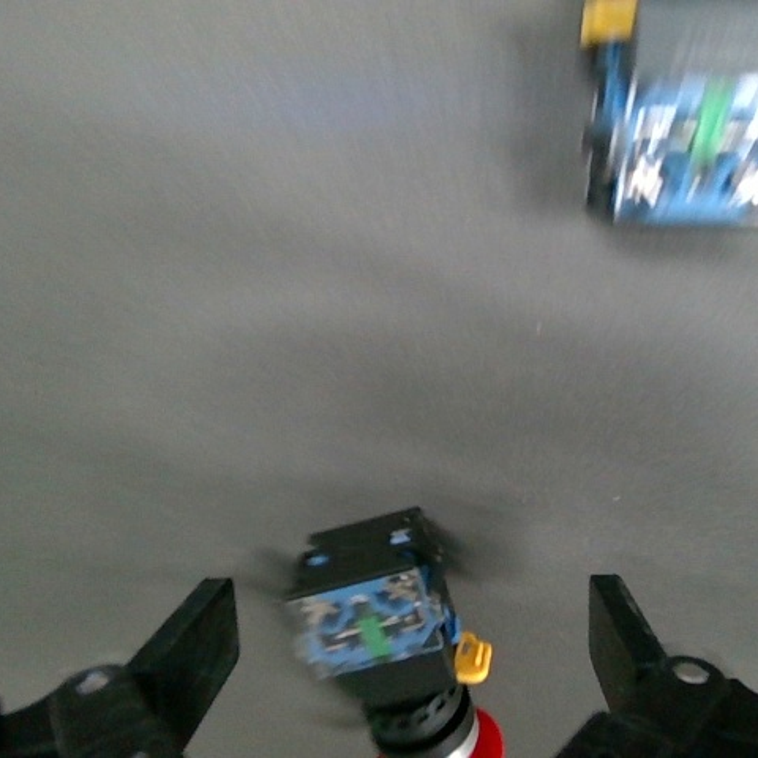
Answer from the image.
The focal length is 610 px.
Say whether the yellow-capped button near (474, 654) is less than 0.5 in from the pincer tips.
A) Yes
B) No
B

